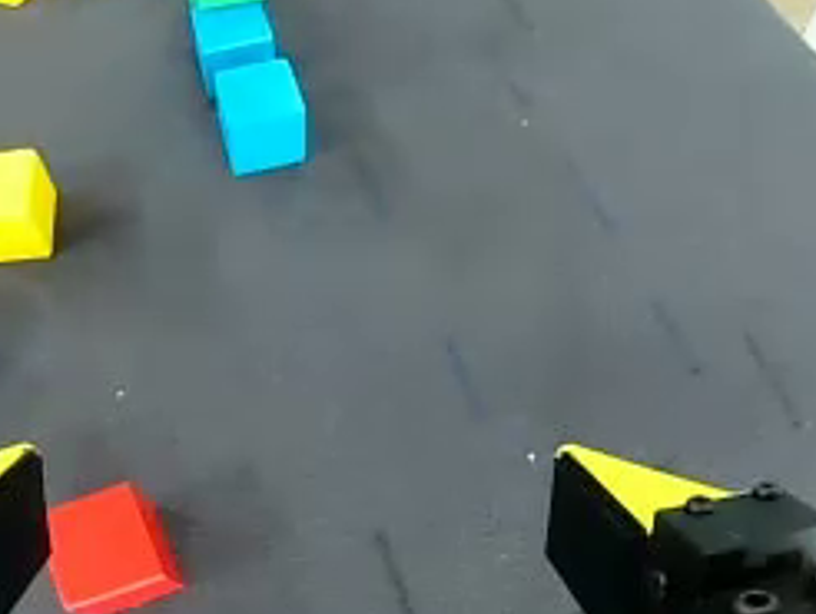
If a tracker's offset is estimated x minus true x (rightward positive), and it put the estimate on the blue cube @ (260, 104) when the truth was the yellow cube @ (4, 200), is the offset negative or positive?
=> Positive
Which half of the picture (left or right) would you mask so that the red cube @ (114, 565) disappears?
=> Left
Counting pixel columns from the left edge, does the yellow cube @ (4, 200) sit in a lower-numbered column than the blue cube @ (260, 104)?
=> Yes
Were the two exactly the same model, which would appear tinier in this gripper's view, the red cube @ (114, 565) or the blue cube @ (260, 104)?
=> The blue cube
